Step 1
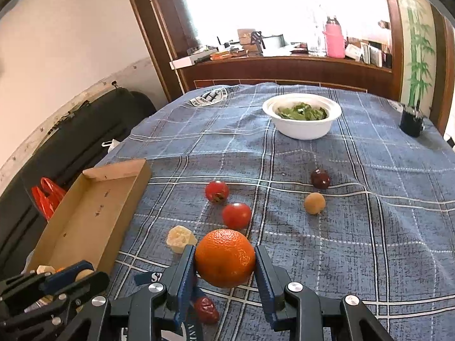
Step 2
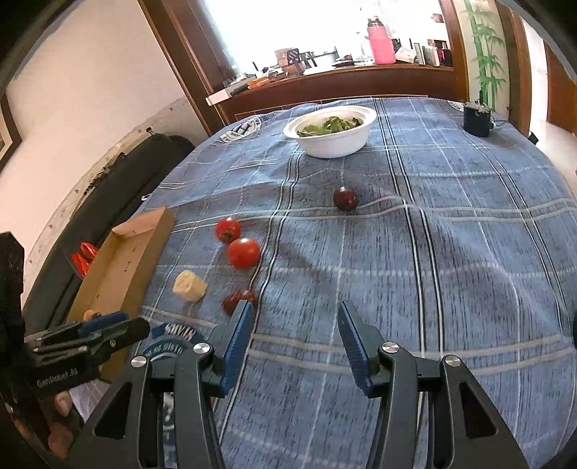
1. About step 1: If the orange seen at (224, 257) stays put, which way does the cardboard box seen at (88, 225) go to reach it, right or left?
right
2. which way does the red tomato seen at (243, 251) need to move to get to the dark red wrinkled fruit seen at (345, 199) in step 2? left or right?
right
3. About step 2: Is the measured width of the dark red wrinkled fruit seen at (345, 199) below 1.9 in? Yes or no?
yes
